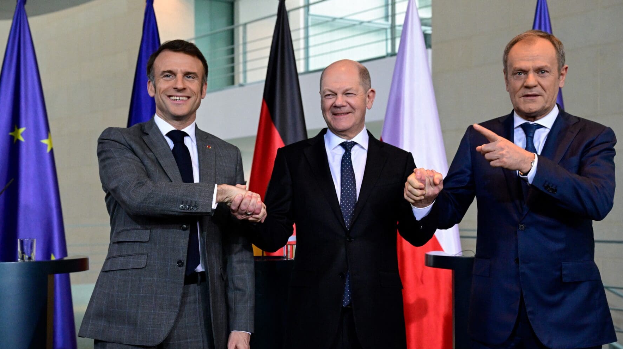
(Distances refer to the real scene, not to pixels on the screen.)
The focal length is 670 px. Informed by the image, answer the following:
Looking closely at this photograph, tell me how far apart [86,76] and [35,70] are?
668cm

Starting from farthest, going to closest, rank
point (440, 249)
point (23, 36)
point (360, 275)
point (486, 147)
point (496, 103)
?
point (496, 103) → point (23, 36) → point (440, 249) → point (360, 275) → point (486, 147)

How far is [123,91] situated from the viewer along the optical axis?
10.5m

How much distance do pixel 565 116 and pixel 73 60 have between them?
10524 mm

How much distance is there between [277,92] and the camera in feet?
15.4

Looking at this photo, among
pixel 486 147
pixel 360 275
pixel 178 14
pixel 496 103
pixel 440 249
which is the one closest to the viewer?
pixel 486 147

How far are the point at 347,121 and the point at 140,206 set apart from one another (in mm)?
834

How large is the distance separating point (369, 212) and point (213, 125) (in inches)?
307

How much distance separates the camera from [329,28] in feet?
42.5

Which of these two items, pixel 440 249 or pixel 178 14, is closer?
pixel 440 249

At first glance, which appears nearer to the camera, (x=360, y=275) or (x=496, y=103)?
(x=360, y=275)

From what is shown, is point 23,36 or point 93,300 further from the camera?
point 23,36

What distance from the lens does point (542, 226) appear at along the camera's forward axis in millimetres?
2037

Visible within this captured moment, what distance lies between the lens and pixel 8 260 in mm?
4597

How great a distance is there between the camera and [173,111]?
2.33 meters

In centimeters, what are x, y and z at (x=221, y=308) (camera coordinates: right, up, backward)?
(-31, -46, -229)

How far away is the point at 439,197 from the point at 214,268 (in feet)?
2.66

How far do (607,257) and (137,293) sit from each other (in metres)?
4.48

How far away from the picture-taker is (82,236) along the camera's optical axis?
11.0 metres

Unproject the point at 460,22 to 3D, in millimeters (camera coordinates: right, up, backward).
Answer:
(1477, 1503, -6596)

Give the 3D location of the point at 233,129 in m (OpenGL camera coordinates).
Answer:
(-1.13, 0.66, -9.68)

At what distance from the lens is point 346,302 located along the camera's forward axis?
238 centimetres

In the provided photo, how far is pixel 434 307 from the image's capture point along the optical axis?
12.7 ft
